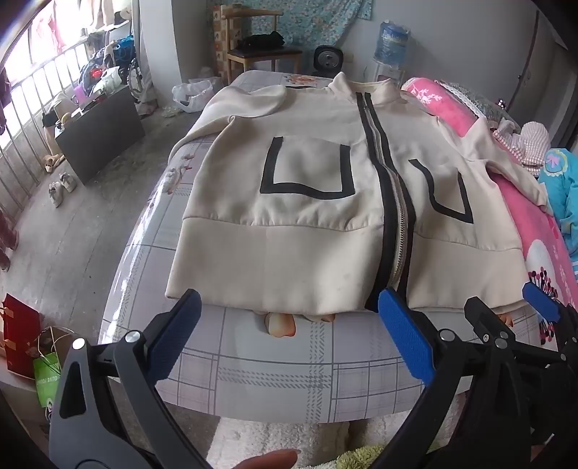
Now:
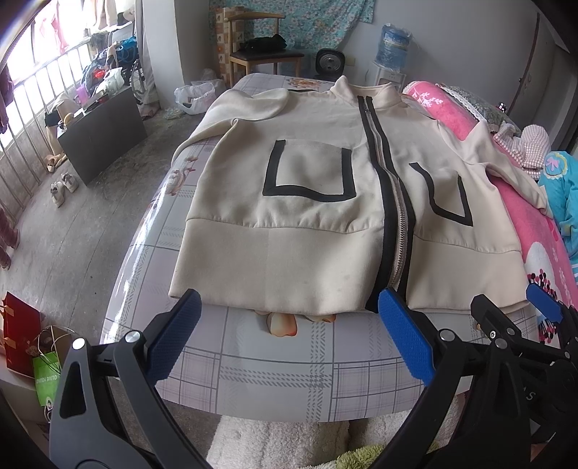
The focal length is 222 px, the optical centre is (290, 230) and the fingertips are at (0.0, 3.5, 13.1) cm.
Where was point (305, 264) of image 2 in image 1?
[304, 262]
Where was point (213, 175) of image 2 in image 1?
[210, 173]
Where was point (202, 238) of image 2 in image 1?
[199, 236]
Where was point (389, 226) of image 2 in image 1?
[389, 224]
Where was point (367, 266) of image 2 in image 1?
[367, 265]
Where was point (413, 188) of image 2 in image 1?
[413, 185]
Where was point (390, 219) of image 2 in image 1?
[390, 217]
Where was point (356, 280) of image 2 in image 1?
[355, 279]
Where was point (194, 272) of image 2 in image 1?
[191, 272]
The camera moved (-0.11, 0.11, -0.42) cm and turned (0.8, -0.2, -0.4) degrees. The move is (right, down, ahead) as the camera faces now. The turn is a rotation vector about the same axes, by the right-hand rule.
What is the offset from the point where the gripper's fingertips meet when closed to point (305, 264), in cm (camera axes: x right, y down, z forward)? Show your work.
Same point in image 1: (304, 262)
Lens distortion: small
Corrected for the turn = (304, 262) rotated by (-0.8, 0.2, 0.4) degrees = (305, 265)
Disparity in y = 265 - 264 = 1 px, too small to triangulate
Depth ~ 21.7 cm
Right of the camera = (x - centre x) * depth / focal length = (305 - 290) * 21.7 / 222 = 1.5 cm
Down from the camera = (y - centre y) * depth / focal length = (264 - 230) * 21.7 / 222 = 3.3 cm
Offset = (right, down, depth) - fingertips = (1.5, 3.3, 21.7) - (0.0, 3.5, 13.1) = (1.5, -0.2, 8.6) cm
Between the fingers? no
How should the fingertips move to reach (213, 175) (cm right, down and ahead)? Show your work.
Same point in image 1: (210, 173)
Lens distortion: small
Corrected for the turn = (210, 173) rotated by (-0.8, 0.2, 0.4) degrees = (212, 176)
Disparity in x = 212 - 213 = -1 px, too small to triangulate
Depth ~ 27.0 cm
Right of the camera ~ -10.1 cm
Down from the camera ~ -7.1 cm
Offset = (right, down, depth) - fingertips = (-10.1, -7.1, 27.0) - (0.0, 3.5, 13.1) = (-10.1, -10.6, 13.9) cm
Between the fingers? no
